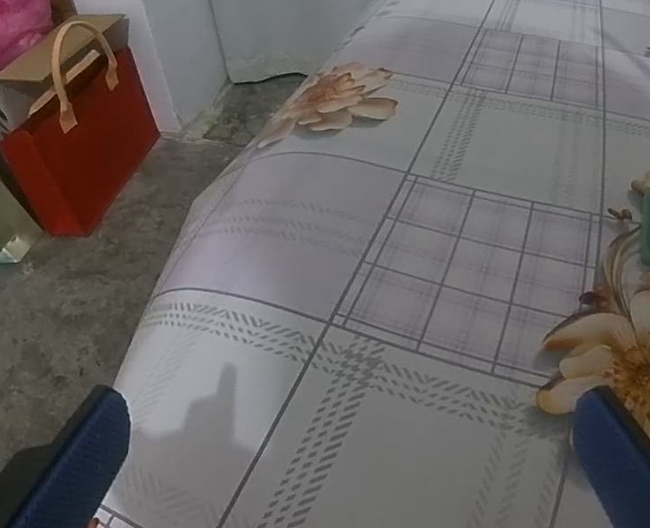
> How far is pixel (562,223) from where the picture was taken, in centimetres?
23.4 centimetres or so.
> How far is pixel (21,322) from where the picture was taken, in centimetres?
87.5 centimetres or so.
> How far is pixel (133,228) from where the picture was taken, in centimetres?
100.0 centimetres or so.
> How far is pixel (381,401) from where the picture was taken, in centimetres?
18.5 centimetres or so.
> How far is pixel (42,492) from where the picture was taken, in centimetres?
7.2 centimetres or so.
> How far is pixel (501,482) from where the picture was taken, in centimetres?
15.9 centimetres or so.
